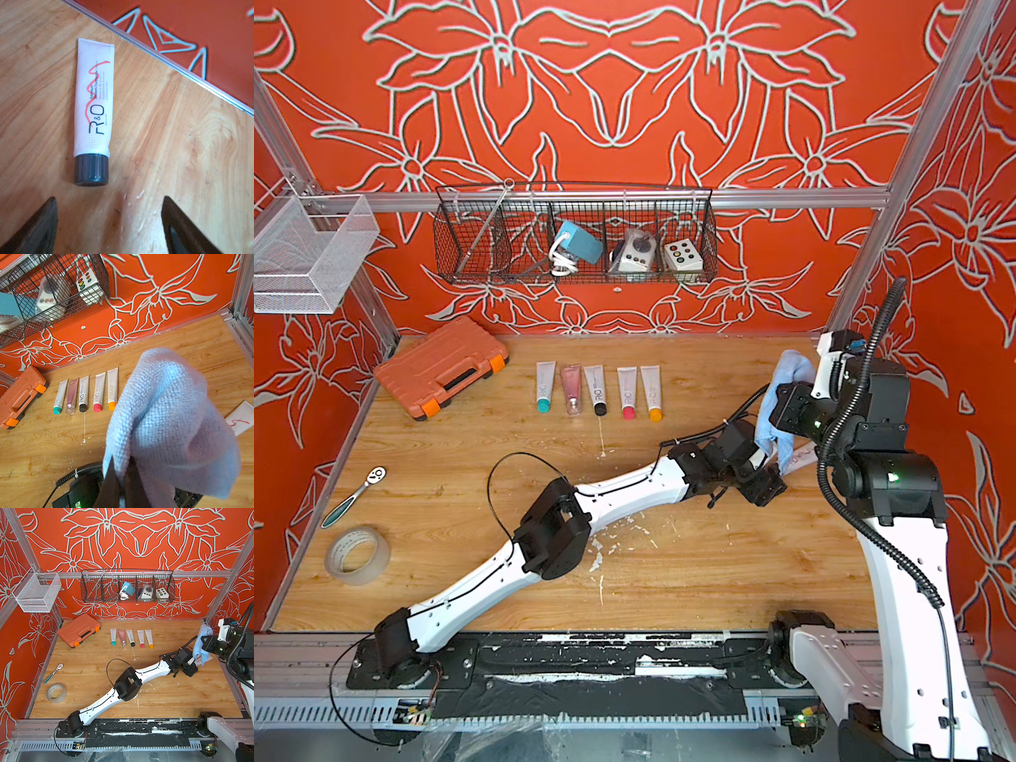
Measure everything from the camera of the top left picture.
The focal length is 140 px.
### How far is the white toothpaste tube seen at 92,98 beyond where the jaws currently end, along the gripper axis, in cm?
Approximately 7.4 cm.

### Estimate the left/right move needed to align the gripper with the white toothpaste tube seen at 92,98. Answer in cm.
1.5 cm to the left to line up with the white toothpaste tube seen at 92,98.

